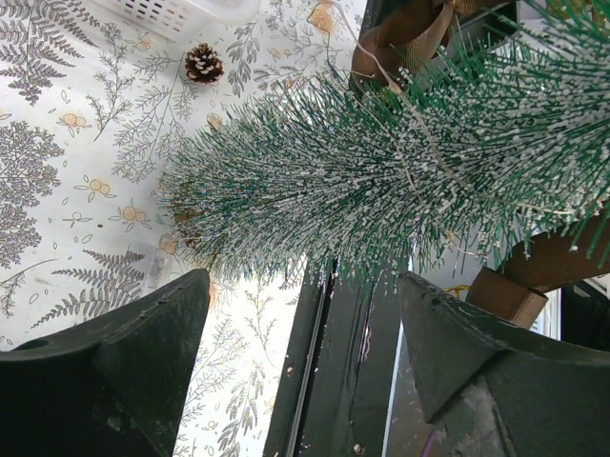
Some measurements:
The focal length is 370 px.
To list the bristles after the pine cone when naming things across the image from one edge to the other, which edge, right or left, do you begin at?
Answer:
left
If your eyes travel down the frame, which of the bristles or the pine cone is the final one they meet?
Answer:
the bristles
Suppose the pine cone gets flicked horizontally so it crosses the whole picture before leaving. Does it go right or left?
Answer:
right
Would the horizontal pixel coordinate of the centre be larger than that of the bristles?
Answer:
no
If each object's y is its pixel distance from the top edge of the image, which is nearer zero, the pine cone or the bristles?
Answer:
the pine cone
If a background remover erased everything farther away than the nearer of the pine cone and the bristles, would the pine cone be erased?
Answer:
yes
